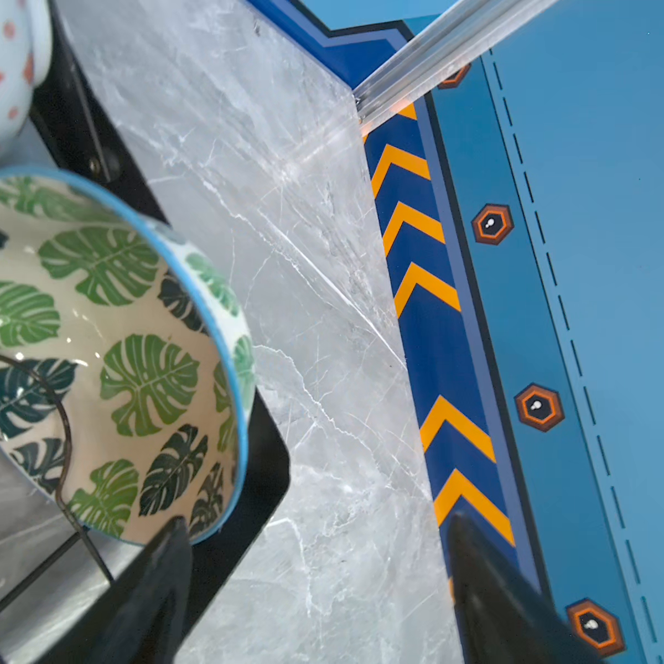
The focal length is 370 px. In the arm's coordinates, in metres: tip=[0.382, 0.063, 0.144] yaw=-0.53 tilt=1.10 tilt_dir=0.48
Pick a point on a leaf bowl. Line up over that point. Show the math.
Leaf bowl: pixel (93, 356)
Where the gripper would land: (232, 525)
Gap right in the image ~ -0.034 m
Gap up in the image ~ 0.061 m
Image right, in the arm's axes = (cos(yaw), sin(yaw)) = (cos(-0.53), sin(-0.53)) = (0.863, -0.506)
Image up, in the arm's axes = (-sin(yaw), cos(yaw)) = (0.506, 0.863)
Move = gap right * image right + gap up * image up = -0.034 * (0.863, -0.506) + 0.061 * (0.506, 0.863) = (0.002, 0.070) m
New position = tip + move = (0.382, 0.063) + (0.002, 0.070) = (0.384, 0.133) m
Length of the move = sqrt(0.002**2 + 0.070**2) = 0.070 m
Lined up to begin with (within 0.02 m)? 0.070 >= 0.02, so no
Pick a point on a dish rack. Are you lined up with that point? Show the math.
Dish rack: pixel (266, 460)
Where the gripper would land: (232, 525)
Gap right in the image ~ 0.041 m
Gap up in the image ~ 0.023 m
Image right, in the arm's axes = (cos(yaw), sin(yaw)) = (cos(-0.53), sin(-0.53)) = (0.863, -0.506)
Image up, in the arm's axes = (-sin(yaw), cos(yaw)) = (0.506, 0.863)
Move = gap right * image right + gap up * image up = 0.041 * (0.863, -0.506) + 0.023 * (0.506, 0.863) = (0.047, -0.001) m
New position = tip + move = (0.382, 0.063) + (0.047, -0.001) = (0.429, 0.062) m
Length of the move = sqrt(0.047**2 + (-0.001)**2) = 0.047 m
Lined up (within 0.02 m)? 0.047 >= 0.02, so no
